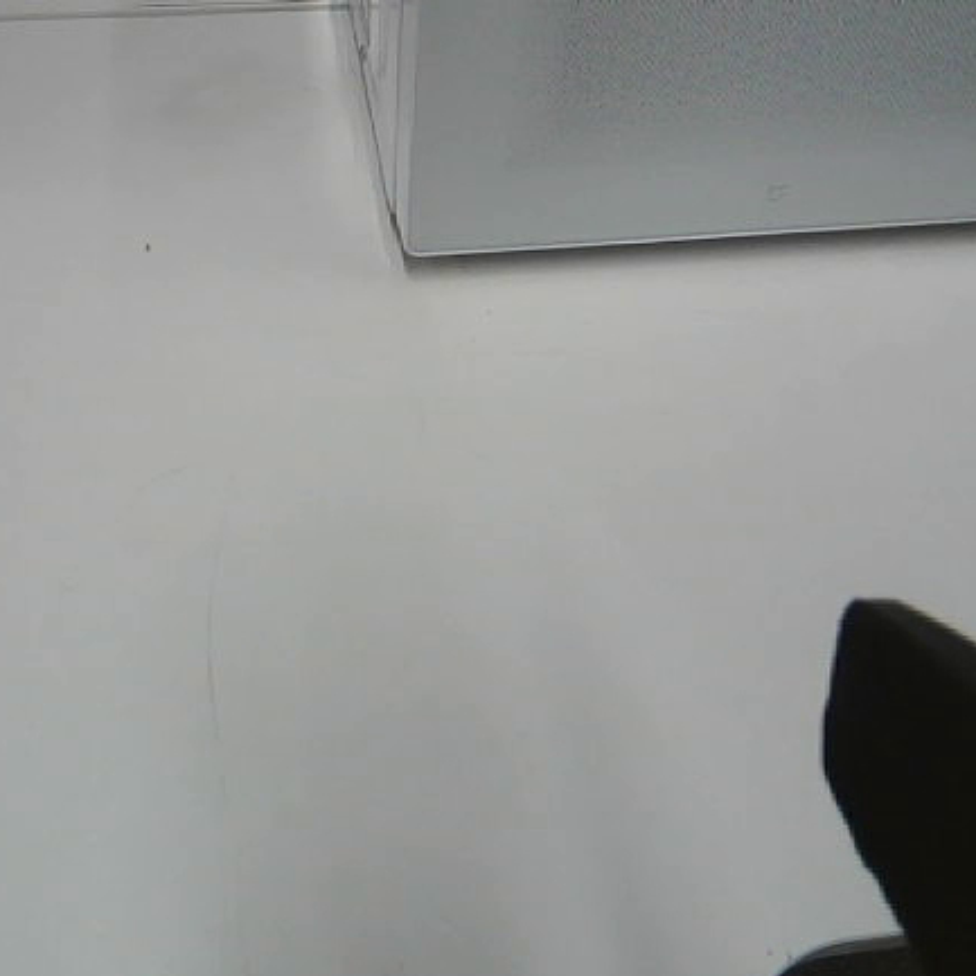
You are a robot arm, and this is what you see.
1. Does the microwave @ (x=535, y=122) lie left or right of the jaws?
It's right for the microwave @ (x=535, y=122).
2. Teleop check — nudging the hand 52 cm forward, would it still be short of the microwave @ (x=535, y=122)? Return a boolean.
false
